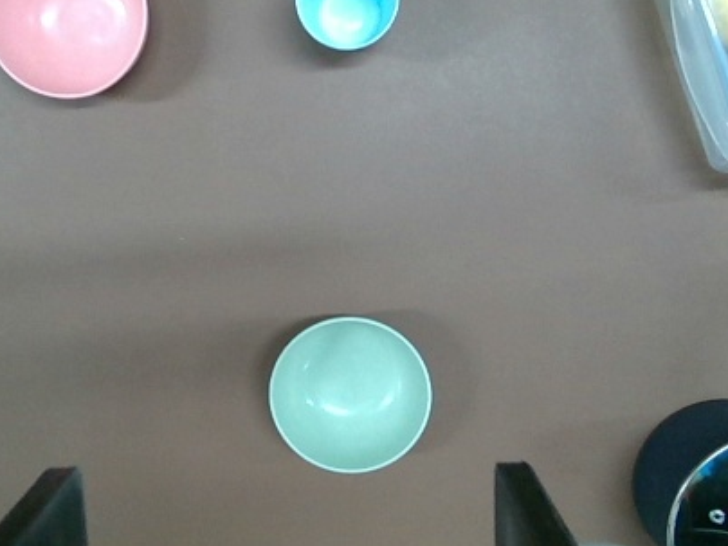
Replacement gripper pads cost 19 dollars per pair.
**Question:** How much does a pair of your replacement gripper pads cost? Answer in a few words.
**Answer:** 19 dollars per pair

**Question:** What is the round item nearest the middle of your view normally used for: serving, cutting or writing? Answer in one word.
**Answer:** Serving

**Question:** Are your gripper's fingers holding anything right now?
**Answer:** No, nothing is held between the gripper's fingers.

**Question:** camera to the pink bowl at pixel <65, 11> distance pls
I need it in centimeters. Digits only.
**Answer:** 56.5

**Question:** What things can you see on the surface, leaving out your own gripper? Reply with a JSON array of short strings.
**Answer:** ["pink bowl", "blue cup or small bowl", "mint-green bowl", "clear plastic container", "dark round object with a shiny lid"]

